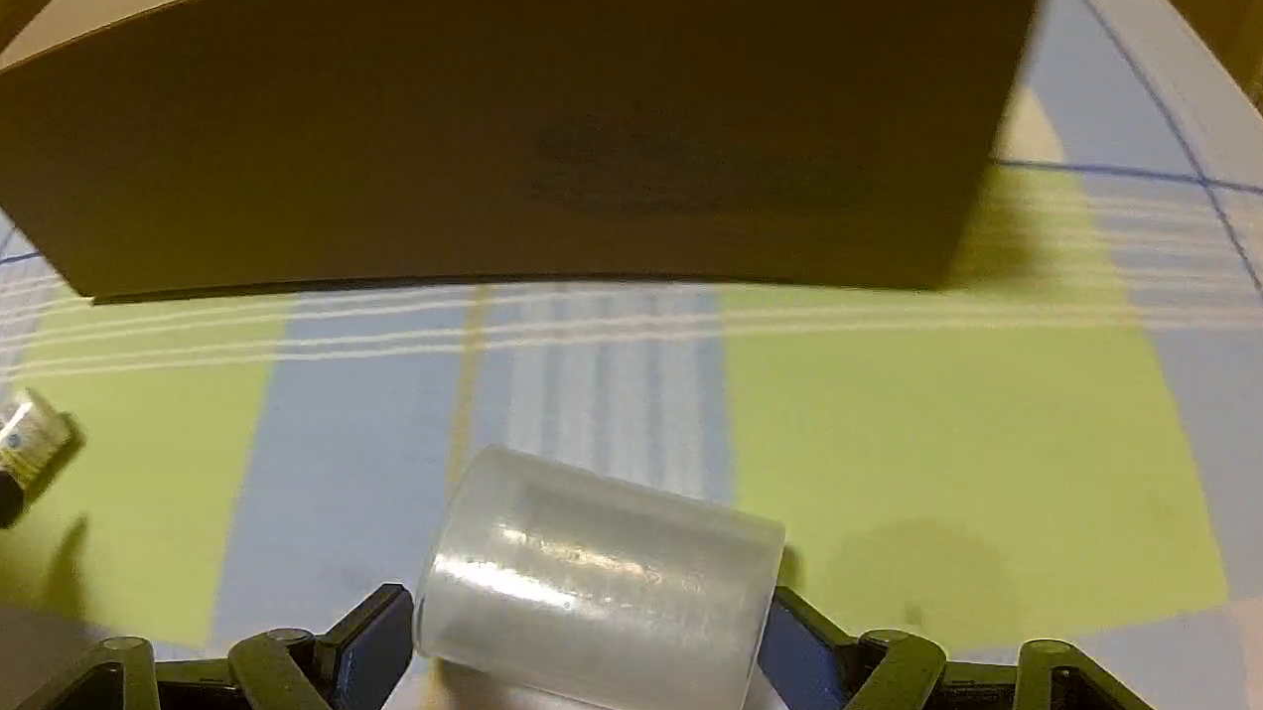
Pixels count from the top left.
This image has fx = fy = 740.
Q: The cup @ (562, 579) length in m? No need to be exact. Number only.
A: 0.06
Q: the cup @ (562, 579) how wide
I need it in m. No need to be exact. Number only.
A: 0.04
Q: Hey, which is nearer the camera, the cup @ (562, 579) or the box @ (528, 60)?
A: cup
